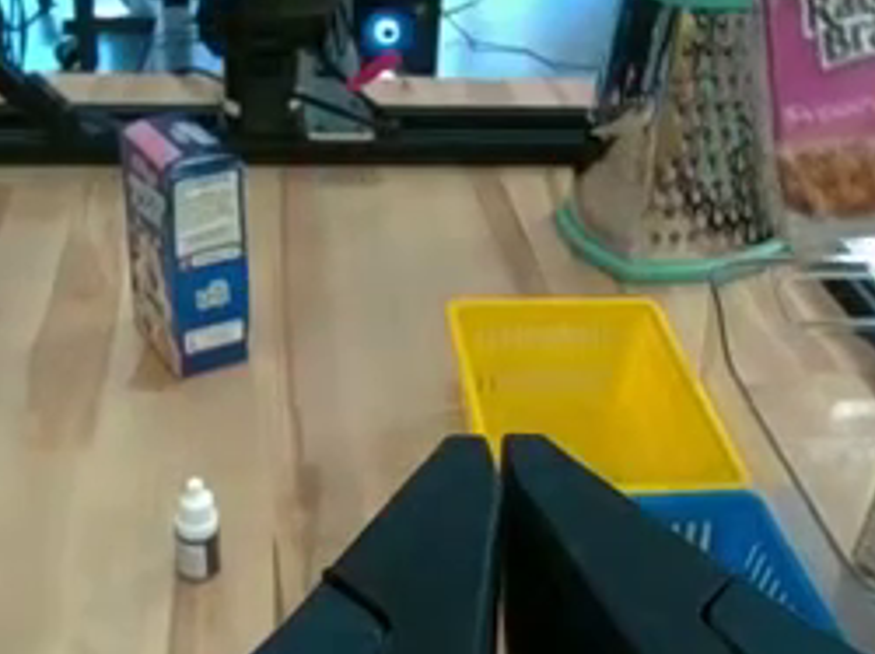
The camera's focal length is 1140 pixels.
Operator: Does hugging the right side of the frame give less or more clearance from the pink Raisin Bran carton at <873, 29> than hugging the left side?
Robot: less
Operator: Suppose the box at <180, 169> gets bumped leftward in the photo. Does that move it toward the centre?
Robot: no
